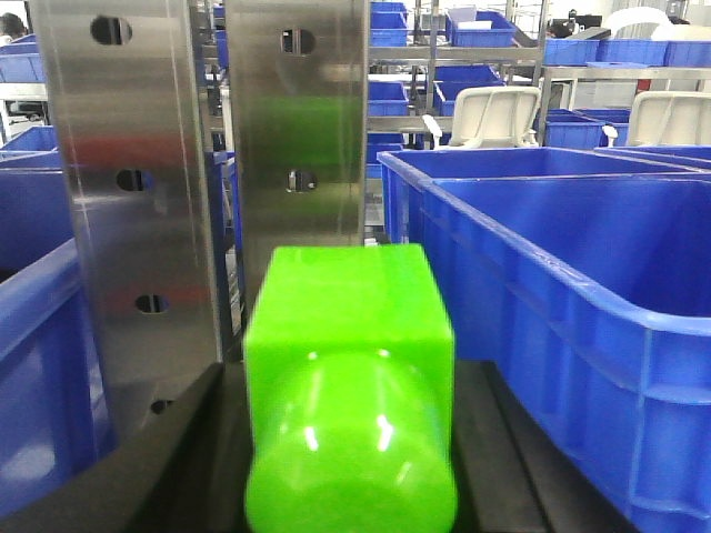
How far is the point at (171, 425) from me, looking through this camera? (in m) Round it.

0.09

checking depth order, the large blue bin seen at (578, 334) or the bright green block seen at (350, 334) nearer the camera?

bright green block

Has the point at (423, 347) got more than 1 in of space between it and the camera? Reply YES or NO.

YES.

